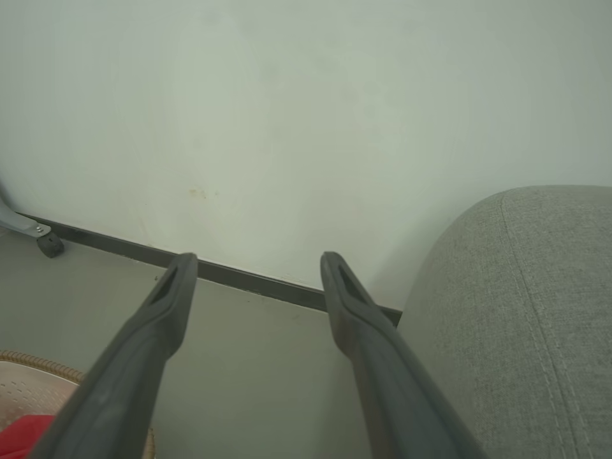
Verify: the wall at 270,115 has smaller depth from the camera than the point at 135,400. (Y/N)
N

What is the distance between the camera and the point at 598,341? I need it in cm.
About 15.3 cm from the camera.

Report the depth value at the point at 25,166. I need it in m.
Somewhere near 0.632 m.

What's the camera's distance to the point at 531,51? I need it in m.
Depth: 0.297 m.

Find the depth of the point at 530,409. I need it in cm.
About 14.4 cm.

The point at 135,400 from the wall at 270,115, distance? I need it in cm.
My estimate is 39.1 cm.

